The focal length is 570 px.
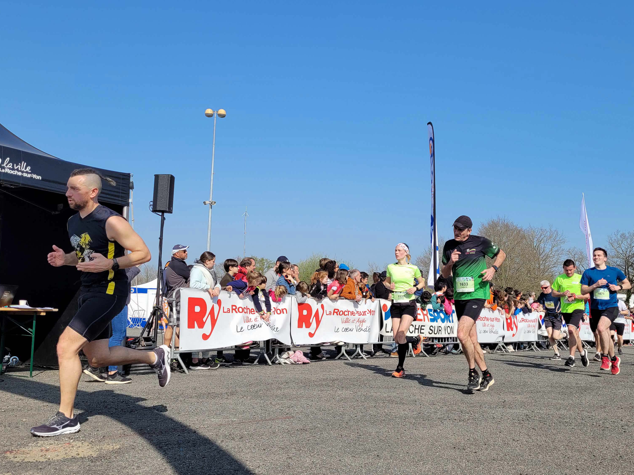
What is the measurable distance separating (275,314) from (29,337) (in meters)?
4.53

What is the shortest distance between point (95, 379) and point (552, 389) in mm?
6311

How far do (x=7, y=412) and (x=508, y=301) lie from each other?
14.3 metres

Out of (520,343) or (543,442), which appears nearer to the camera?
(543,442)

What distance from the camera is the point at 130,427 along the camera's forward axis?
15.2 feet

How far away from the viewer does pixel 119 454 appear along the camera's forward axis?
3.77m

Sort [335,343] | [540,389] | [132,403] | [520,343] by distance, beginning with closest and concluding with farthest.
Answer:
[132,403], [540,389], [335,343], [520,343]

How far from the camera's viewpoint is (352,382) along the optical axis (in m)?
7.81

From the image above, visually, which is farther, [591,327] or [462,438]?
[591,327]

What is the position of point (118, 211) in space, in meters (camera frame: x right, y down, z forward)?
(-3.55, -0.46, 10.36)

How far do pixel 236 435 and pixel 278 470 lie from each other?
1051 mm

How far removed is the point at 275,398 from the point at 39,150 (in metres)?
6.17

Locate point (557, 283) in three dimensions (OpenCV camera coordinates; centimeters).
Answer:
(486, 92, 1140)

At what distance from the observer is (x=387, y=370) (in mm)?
9948

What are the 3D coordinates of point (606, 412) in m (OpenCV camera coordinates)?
(2.87, 1.73, 5.56)

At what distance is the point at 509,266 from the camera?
1741 inches

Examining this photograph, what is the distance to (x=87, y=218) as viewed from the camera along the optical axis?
4.67 m

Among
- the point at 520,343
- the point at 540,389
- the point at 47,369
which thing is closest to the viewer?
the point at 540,389

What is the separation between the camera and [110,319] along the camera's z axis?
15.4 feet

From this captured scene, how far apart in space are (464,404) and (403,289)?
3.28m

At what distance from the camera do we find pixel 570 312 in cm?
1112

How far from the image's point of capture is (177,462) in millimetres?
3551

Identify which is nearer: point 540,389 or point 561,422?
point 561,422
